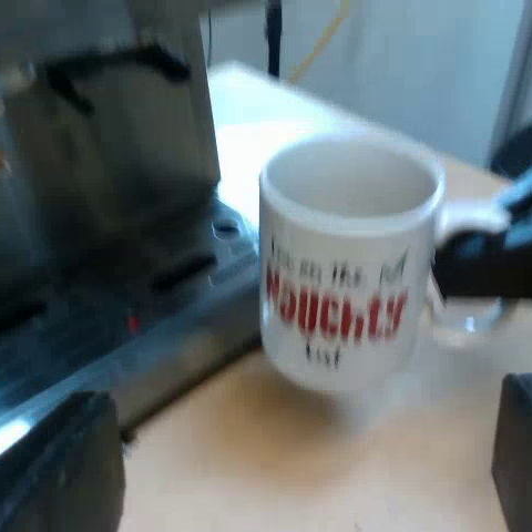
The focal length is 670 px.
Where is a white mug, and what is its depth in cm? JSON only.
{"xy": [328, 241], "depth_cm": 27.1}
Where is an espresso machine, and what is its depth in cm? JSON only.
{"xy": [90, 265], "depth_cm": 45.2}
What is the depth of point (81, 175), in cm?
44.3
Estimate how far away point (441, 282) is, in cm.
30.0
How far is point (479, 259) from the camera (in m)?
0.285
